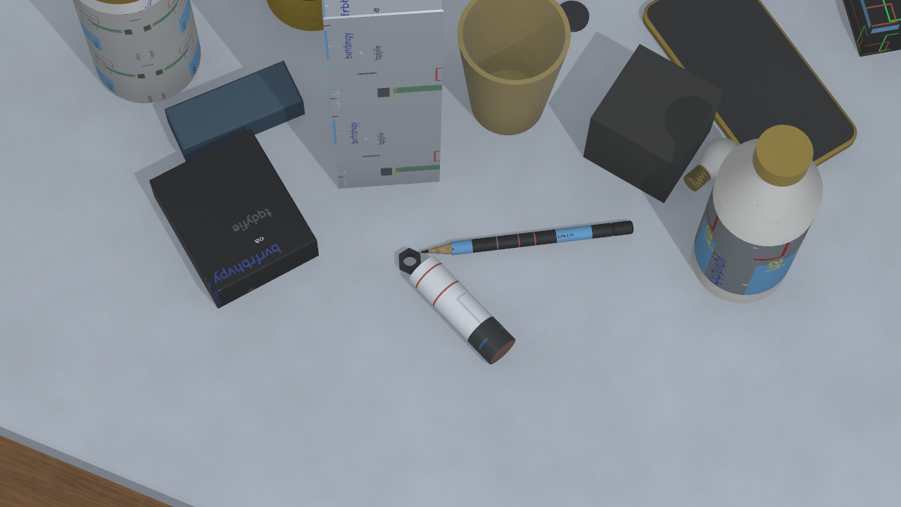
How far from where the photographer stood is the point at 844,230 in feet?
3.96

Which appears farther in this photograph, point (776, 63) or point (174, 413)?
point (776, 63)

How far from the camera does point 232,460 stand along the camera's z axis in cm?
114.9

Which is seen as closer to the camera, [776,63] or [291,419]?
[291,419]

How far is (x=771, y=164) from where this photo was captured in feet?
3.44

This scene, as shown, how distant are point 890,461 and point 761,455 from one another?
7.4 centimetres

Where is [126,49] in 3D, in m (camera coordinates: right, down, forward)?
(-0.187, -0.117, 1.155)

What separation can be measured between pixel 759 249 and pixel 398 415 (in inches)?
9.02

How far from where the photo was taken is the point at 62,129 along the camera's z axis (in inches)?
48.09

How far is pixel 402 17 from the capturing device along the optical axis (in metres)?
1.01

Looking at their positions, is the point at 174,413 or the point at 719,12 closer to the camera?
the point at 174,413

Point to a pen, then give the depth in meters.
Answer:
(534, 238), 1.192 meters

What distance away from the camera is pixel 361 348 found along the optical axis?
1174mm

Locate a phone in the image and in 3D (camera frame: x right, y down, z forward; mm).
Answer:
(750, 70), at (185, -112, 1234)

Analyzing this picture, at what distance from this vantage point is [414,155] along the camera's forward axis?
1.17 meters

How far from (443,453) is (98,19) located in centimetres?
31.4

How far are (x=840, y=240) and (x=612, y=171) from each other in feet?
0.47

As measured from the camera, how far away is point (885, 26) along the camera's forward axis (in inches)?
47.74

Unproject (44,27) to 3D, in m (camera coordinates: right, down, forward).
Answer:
(-0.252, -0.141, 1.246)
